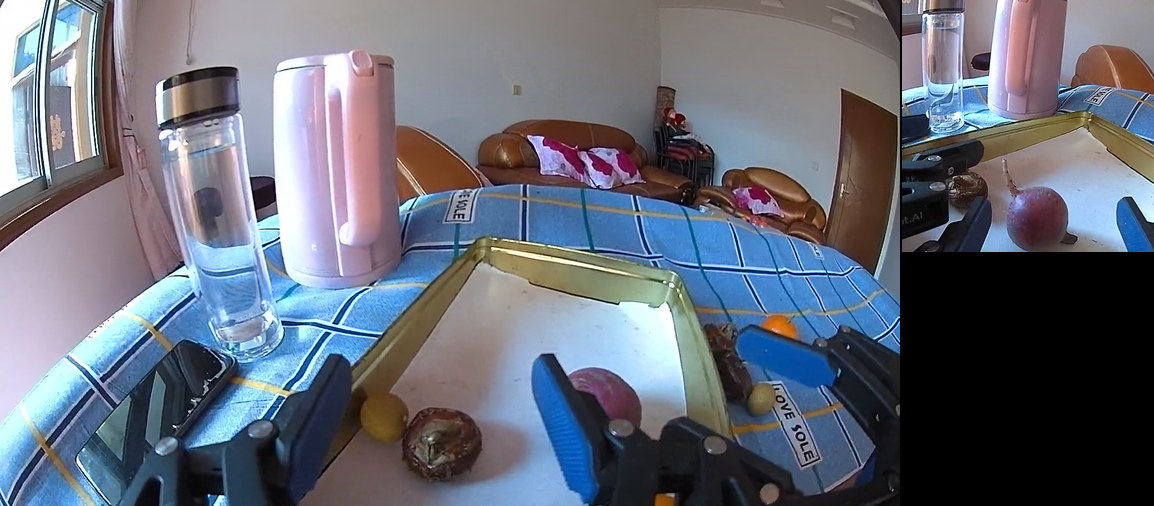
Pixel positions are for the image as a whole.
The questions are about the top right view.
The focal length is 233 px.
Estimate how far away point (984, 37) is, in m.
2.269
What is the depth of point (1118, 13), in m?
2.101
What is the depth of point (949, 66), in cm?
30.3
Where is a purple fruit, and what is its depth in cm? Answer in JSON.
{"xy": [1037, 218], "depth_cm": 14.8}
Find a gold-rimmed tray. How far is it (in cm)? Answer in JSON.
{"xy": [1147, 147], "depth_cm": 26.9}
